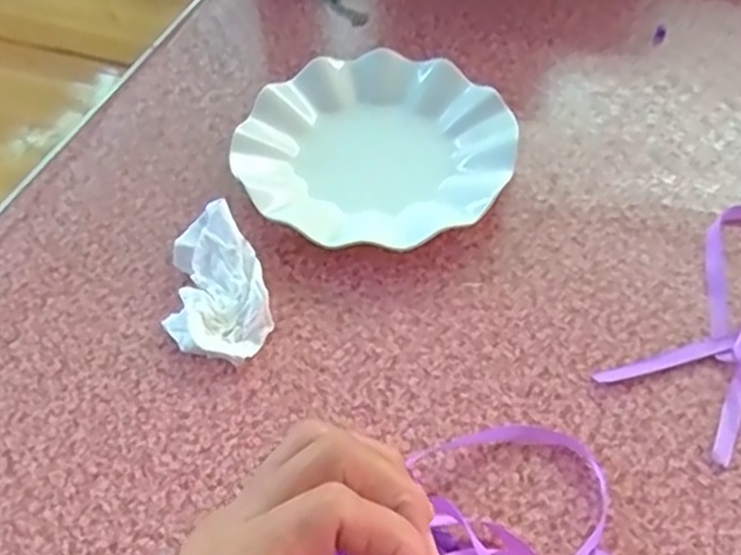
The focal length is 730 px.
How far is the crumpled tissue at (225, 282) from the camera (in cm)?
43.8
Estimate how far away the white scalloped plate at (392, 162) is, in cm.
50.2
